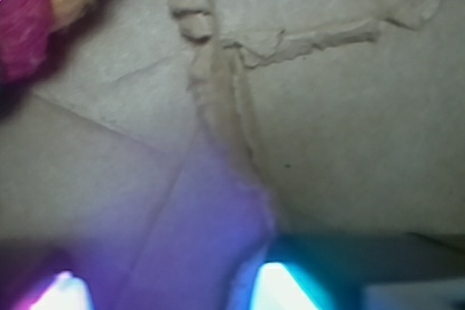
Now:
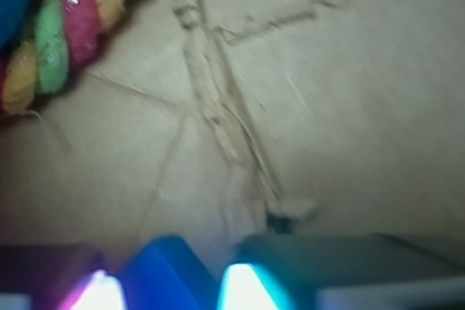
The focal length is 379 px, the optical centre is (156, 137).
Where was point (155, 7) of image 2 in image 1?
[142, 1]
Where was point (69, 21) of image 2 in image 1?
[1, 19]
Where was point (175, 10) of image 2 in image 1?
[176, 11]
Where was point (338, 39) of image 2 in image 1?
[405, 74]
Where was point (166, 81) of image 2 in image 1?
[152, 116]
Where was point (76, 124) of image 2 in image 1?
[11, 169]
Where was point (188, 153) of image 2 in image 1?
[180, 224]
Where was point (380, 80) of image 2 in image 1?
[454, 138]
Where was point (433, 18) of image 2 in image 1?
out of view
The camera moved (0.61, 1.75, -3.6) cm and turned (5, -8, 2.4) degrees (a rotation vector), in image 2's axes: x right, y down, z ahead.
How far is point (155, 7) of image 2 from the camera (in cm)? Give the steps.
In image 1: (142, 1)
Lens distortion: small
With the camera's turn undone = (142, 1) rotated by (-5, 8, -2.4) degrees = (190, 37)
Shift in x = 190 - 155 = 35 px
Pixels from centre = 190 - 156 = 34 px
Depth = (focal length * move right - pixels from centre * move ahead) / shift = (379 * 0.61 - 34 * (-3.6)) / 35 = (231.19 - (-122.4)) / 35 = 353.59 / 35 = 10.1 cm
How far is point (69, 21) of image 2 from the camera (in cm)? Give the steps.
In image 1: (1, 19)
Lens distortion: small
With the camera's turn undone = (1, 19) rotated by (-5, 8, -2.4) degrees = (59, 64)
Shift in y = 64 - 21 = 43 px
Pixels from centre = 64 - 137 = -73 px
Depth = (focal length * move down - pixels from centre * move ahead) / shift = (379 * 1.75 - (-73) * (-3.6)) / 43 = (663.25 - 262.8) / 43 = 400.45 / 43 = 9.3 cm
